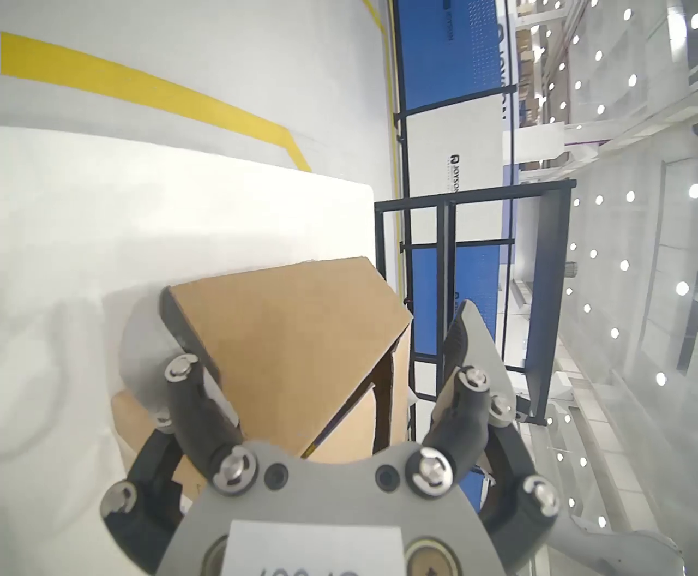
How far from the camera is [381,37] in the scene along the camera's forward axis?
7.577 ft

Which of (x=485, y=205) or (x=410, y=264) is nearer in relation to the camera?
(x=485, y=205)

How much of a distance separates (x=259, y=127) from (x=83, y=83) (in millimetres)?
657

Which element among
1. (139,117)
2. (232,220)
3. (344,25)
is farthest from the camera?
(344,25)

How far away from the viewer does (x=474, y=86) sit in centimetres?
226.5

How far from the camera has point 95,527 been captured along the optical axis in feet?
0.57

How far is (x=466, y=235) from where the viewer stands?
105.08 inches

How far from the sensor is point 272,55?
46.55 inches

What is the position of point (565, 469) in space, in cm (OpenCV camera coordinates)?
(436.9, 332.9, 452.8)

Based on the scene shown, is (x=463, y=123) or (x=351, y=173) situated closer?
(x=351, y=173)

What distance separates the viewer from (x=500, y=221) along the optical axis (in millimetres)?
2492

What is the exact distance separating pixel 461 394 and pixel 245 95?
137.5 centimetres

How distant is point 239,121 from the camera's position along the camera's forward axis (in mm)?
1053

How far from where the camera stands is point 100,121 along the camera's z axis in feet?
2.14

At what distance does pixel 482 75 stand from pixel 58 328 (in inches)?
127.21

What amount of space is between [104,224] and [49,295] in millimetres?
59

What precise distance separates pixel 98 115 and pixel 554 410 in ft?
25.82

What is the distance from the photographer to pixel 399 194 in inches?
111.45

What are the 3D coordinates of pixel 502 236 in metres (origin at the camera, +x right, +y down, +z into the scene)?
(1.665, -0.555, 2.522)

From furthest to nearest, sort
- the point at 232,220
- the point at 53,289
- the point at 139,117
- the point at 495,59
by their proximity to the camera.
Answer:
the point at 495,59 > the point at 139,117 > the point at 232,220 > the point at 53,289

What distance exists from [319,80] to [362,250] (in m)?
1.48

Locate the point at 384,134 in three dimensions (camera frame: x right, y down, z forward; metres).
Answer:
(0.476, -1.475, 2.393)

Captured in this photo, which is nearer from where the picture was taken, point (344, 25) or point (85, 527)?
point (85, 527)
